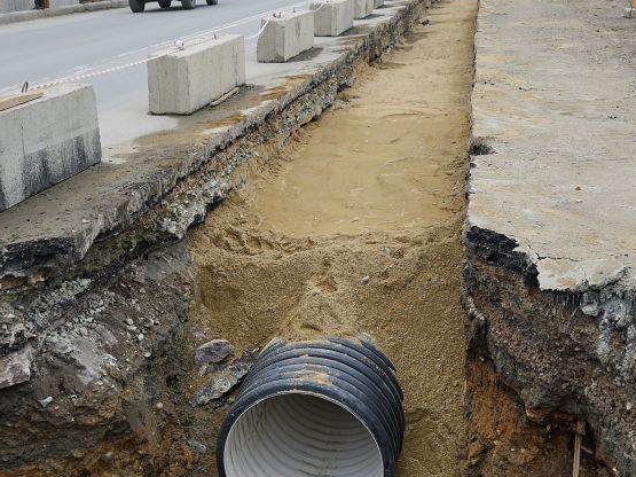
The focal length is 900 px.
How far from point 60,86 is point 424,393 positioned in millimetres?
3214

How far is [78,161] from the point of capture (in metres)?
6.19

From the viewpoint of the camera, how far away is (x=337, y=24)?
15.1 metres

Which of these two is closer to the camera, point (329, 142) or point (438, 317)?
point (438, 317)

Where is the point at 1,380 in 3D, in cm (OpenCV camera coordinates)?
(-158, 71, 456)

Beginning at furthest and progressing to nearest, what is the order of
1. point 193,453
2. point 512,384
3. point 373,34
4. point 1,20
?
point 1,20, point 373,34, point 193,453, point 512,384

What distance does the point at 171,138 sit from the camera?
732 centimetres

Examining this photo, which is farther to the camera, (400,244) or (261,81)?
(261,81)

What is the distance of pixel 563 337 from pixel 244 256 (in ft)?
9.34

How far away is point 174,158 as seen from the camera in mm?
6567

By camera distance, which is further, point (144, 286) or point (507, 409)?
point (144, 286)

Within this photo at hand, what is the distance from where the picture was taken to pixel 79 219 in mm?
5224

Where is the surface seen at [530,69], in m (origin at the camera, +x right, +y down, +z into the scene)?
(2.77, -2.19, 11.83)

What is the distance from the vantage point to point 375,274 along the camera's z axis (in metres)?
6.31

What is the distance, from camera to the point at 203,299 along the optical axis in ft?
20.9

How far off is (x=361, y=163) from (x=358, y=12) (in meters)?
9.71

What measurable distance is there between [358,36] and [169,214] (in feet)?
30.6

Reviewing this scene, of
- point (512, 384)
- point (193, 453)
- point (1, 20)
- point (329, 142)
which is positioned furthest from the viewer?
point (1, 20)

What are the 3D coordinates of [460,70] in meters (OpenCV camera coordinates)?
(2.31, -2.70, 14.74)

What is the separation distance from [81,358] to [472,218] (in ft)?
7.72

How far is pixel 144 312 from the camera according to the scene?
5.70m

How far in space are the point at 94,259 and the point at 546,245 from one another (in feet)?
8.57

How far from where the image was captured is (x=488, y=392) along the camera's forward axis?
17.0ft
